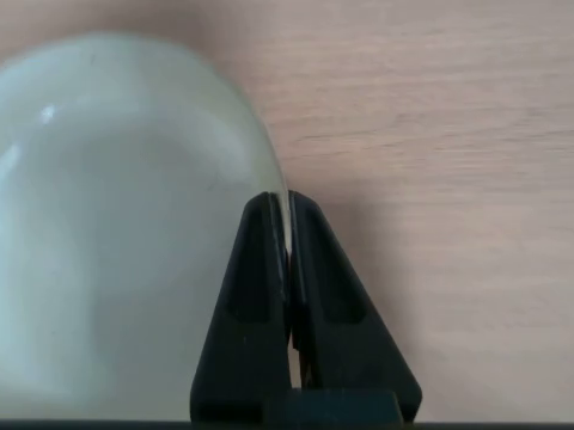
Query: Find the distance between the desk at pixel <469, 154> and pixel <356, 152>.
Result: 3.7cm
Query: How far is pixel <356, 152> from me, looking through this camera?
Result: 14.1cm
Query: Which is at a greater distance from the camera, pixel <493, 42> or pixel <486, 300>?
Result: pixel <493, 42>
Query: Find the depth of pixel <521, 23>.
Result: 15.1cm
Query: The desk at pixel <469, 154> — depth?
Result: 13.8cm
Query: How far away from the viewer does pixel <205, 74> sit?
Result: 14.6cm
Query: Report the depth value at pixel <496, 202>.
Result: 13.3cm
